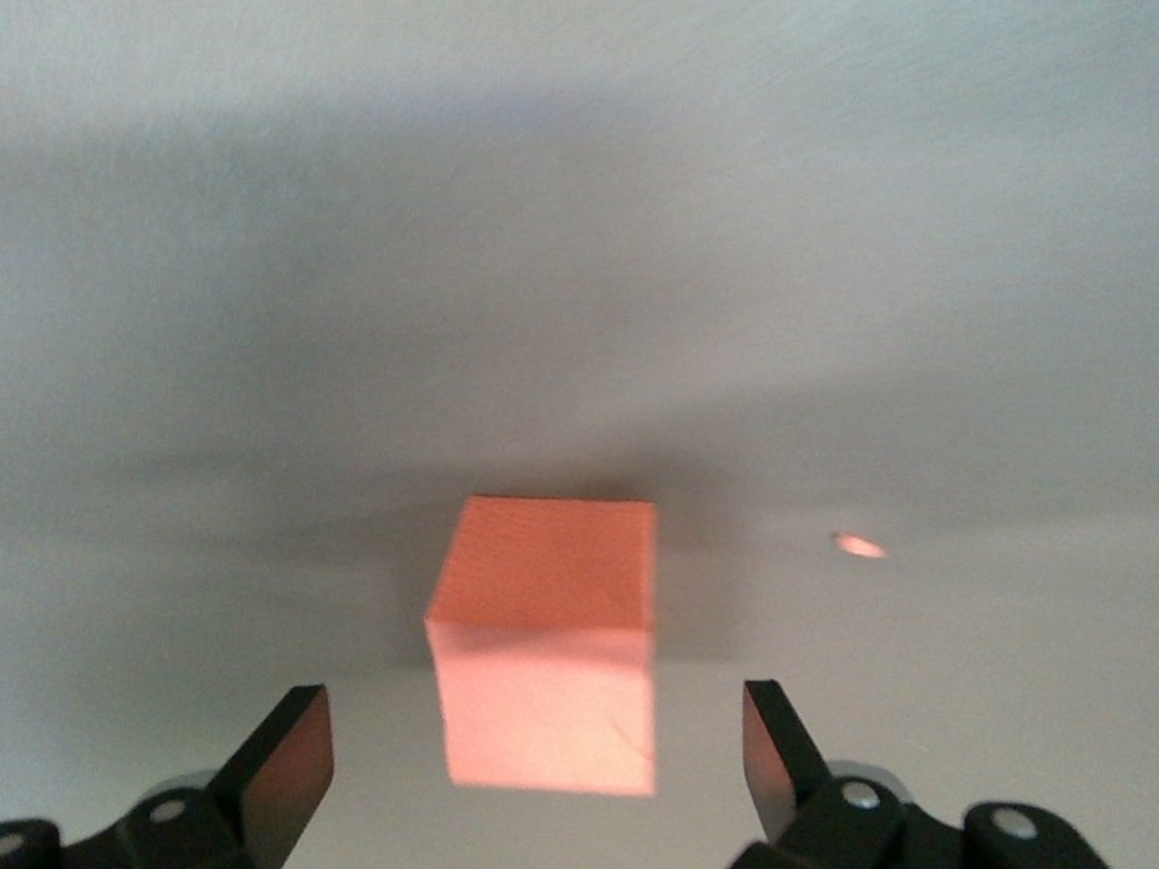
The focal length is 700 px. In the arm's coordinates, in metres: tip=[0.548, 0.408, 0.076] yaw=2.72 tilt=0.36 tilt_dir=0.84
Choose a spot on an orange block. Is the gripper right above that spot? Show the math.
Orange block: pixel (540, 605)
Spot straight below the gripper: (549, 635)
Error right in the image ≈ -0.003 m
Error up in the image ≈ 0.003 m
Image right, in the arm's axes = (cos(yaw), sin(yaw)) = (cos(2.72), sin(2.72)) = (-0.912, 0.409)
Image up, in the arm's axes = (-sin(yaw), cos(yaw)) = (-0.409, -0.912)
Move = error right · image right + error up · image up = -0.003 · (-0.912, 0.409) + 0.003 · (-0.409, -0.912) = (0.002, -0.004) m
Target = tip + move = (0.548, 0.408) + (0.002, -0.004) = (0.550, 0.404) m
Distance to move = √(0.002² + (-0.004)²) = 0.004 m
Lined up (within 0.02 m)? 0.004 < 0.02, so yes
